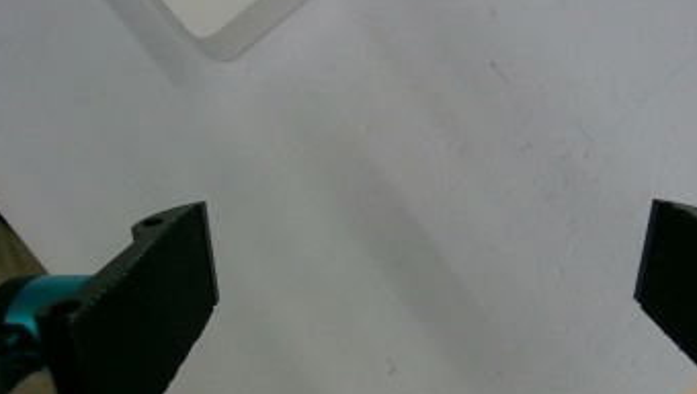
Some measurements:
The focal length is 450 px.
Operator: How far away does the surface at (374, 23) sit from the point where this was shot (centimetres)?
Robot: 22.3 centimeters
Operator: How much distance separates the camera from the surface at (577, 3) (centimetres)?
Robot: 21.6 centimeters
Operator: Estimate how far the surface at (421, 200) lies from the surface at (482, 335) in the physical scene. (in centimetres)
Robot: 7.2 centimeters
Operator: What depth would a depth sensor at the camera report for the surface at (17, 140) (centimetres)?
Robot: 23.3 centimeters
Operator: Quick one: depth of the surface at (421, 200) (centimetres)?
Robot: 21.8 centimeters
Operator: Judging from the image, how far is the surface at (577, 3) from the surface at (552, 230) (centimetres)?
Robot: 11.6 centimeters
Operator: The surface at (326, 62) and the surface at (17, 140): distance (centimetres)?
Robot: 16.0 centimeters
